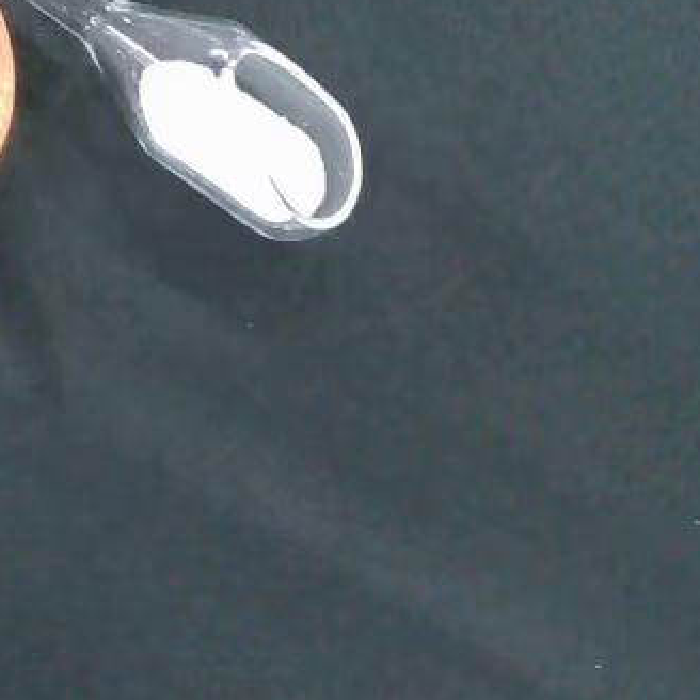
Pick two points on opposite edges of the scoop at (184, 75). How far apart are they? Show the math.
Physical span ≈ 3.2 cm
Endpoints: (139, 139), (225, 19)
Apparent span = sqrt((225 - 139)^2 + (139 - 19)^2) = 148 px
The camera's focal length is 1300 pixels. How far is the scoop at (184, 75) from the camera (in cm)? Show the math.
Distance from the camera = focal length * physical span / apparent span = 1300 * 3.2 / 148 = 28.1 cm
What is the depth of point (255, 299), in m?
0.301
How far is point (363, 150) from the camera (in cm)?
32.7
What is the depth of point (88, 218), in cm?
28.8
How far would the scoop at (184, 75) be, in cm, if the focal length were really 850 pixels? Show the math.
Distance from the camera = focal length * physical span / apparent span = 850 * 3.2 / 148 = 18.4 cm
